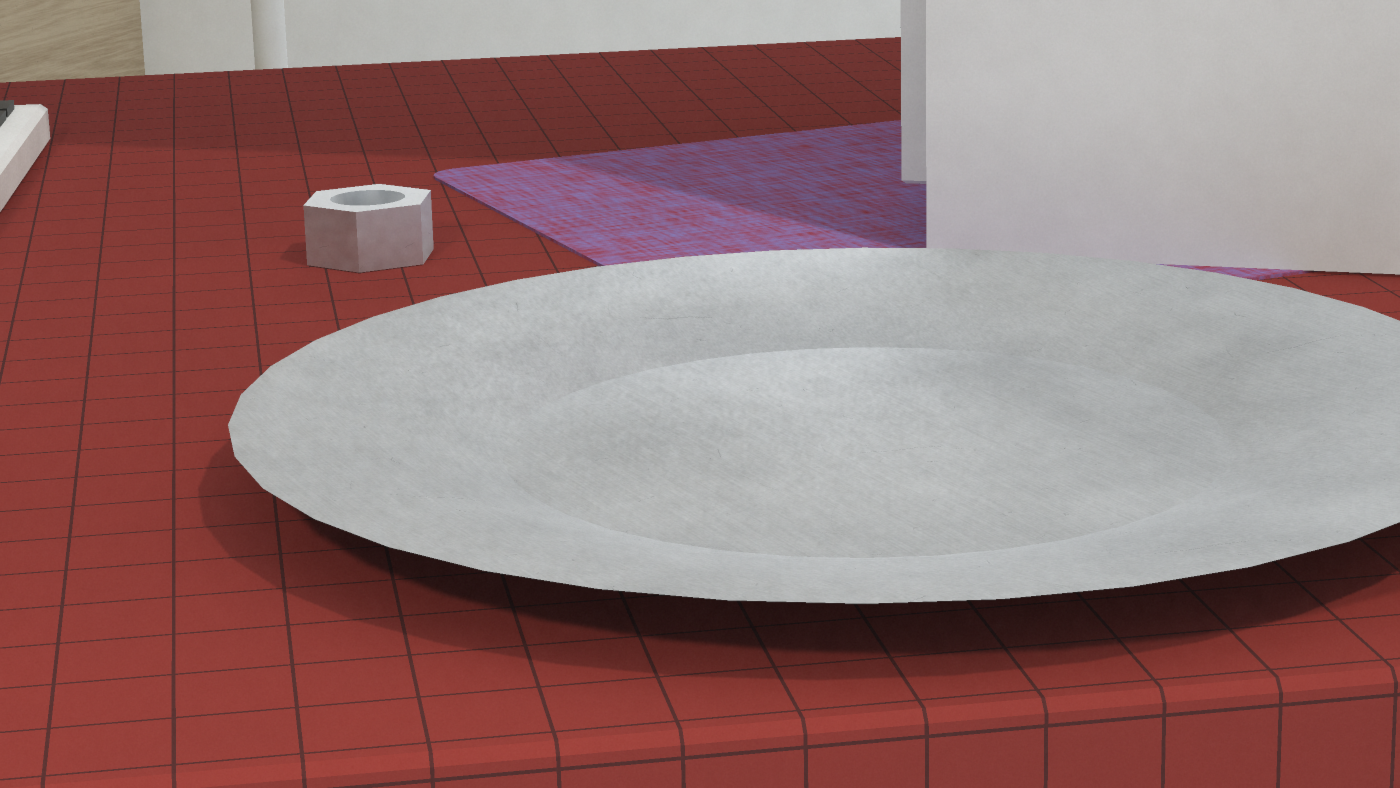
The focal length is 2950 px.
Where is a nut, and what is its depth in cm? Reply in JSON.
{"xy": [368, 228], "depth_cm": 79.4}
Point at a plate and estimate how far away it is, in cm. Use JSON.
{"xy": [845, 425], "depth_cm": 62.9}
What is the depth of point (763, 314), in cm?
70.3
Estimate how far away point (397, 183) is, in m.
0.91
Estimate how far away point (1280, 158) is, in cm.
76.5
